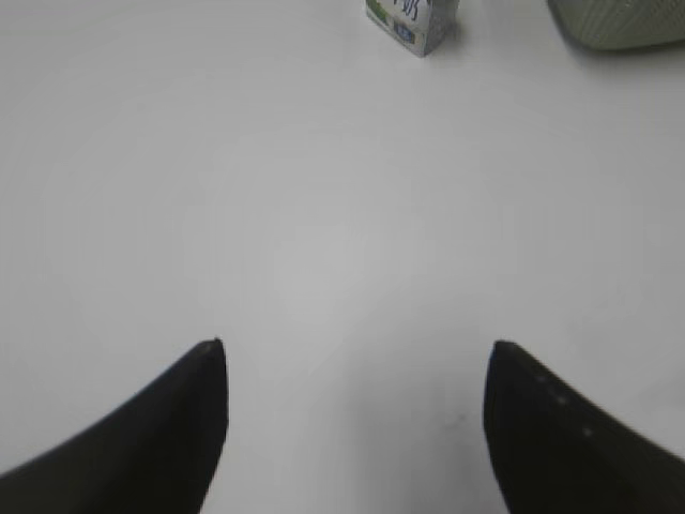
Estimate the camera's range to the point at (622, 21). In centimeters, please. Close to 37 cm.
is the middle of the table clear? yes, there's nothing sitting in the middle of the table.
What depth does the camera see the point at (455, 154) at? In centimeters, please. Close to 40 cm.
Need depth of the point at (324, 139) from the camera. In centimeters, please. Maybe 41 cm.
Let me check the distance from the point at (419, 216) to the point at (622, 21). In centimeters, please. About 19 cm.
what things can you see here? a small printed carton, part of a grey-green object, a pale tabletop and two dark gripper fingers
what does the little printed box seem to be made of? cardboard or carton paper, by the look of it
